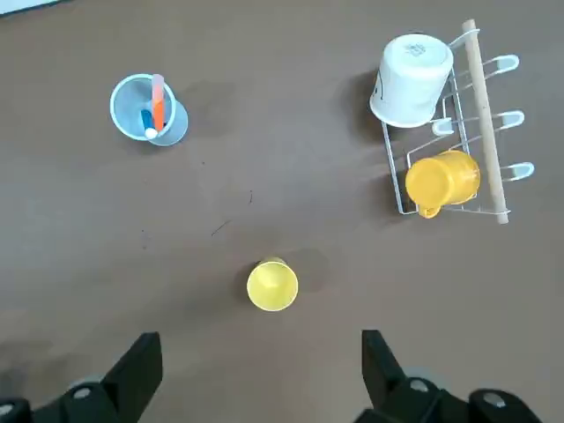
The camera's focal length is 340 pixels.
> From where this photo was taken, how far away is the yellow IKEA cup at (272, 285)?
roughly 58.5 cm
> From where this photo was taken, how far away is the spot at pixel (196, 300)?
roughly 59.2 cm
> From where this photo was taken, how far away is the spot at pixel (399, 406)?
roughly 8.7 cm
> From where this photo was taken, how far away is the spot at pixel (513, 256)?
roughly 59.9 cm
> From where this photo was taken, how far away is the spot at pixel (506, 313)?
roughly 60.7 cm
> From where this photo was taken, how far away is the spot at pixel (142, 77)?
roughly 46.3 cm
